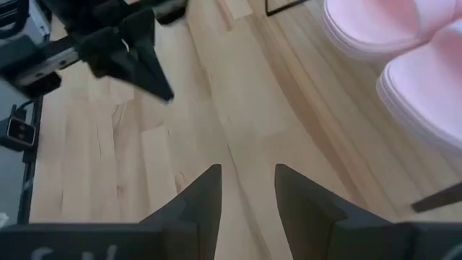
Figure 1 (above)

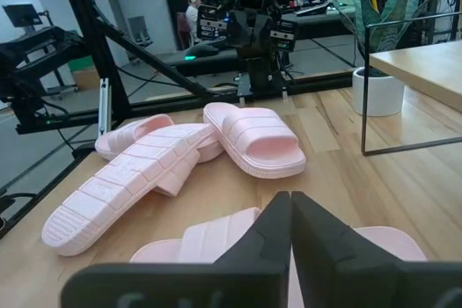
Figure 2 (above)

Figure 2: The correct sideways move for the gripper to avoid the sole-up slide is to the right.
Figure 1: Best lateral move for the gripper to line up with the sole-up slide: right.
